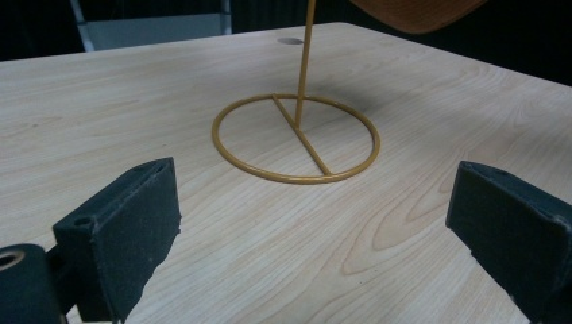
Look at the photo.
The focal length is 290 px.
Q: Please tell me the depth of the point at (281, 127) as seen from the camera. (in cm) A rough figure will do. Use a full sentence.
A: Measured from the camera, the point at (281, 127) is 30 cm away.
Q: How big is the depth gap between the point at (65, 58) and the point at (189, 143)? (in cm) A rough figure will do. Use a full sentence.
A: The point at (65, 58) sits deeper in the scene than the point at (189, 143), by 15 cm.
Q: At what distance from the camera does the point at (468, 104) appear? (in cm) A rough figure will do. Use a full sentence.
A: Measured from the camera, the point at (468, 104) is 38 cm away.
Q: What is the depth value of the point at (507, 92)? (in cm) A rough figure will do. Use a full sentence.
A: The estimated depth of the point at (507, 92) from the camera is 42 cm.
